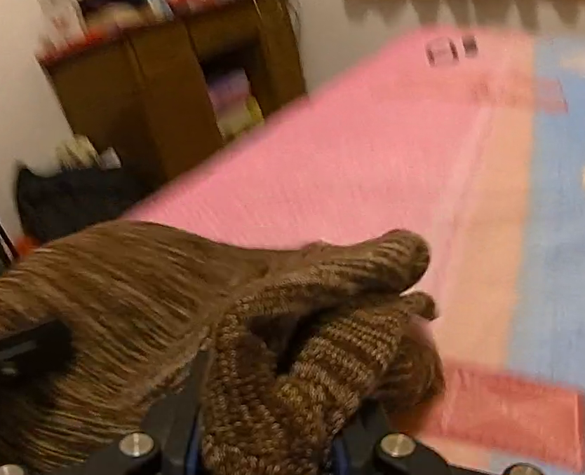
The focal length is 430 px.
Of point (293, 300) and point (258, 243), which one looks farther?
point (258, 243)

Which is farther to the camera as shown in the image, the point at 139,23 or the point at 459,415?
the point at 139,23

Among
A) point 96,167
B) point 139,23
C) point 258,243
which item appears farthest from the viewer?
point 96,167

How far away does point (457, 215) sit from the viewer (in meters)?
0.260

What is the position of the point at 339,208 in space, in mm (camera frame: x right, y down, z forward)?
(32, -20, 291)

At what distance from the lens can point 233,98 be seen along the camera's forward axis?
177.1cm

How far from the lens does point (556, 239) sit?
0.221 meters

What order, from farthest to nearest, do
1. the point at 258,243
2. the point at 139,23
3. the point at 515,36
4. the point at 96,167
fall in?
the point at 96,167 → the point at 139,23 → the point at 515,36 → the point at 258,243

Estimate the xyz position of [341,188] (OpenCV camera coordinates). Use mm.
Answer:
(36, -36, 316)

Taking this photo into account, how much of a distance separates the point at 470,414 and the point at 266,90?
6.336ft

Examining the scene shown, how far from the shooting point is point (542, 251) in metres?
0.216

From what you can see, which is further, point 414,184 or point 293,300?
point 414,184

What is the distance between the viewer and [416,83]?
1.839 feet

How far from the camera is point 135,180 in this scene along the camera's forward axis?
4.729 ft

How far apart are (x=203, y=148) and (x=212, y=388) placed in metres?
1.531

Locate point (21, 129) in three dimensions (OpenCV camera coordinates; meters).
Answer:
(-0.999, -0.419, 1.339)

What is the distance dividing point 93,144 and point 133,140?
0.798ft

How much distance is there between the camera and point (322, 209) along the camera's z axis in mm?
294

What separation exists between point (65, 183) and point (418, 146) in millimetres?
1363

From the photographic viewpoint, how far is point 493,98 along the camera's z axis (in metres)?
0.458

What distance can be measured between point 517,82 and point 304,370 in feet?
1.896

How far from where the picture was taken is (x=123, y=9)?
1.317 metres

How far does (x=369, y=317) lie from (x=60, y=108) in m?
1.724
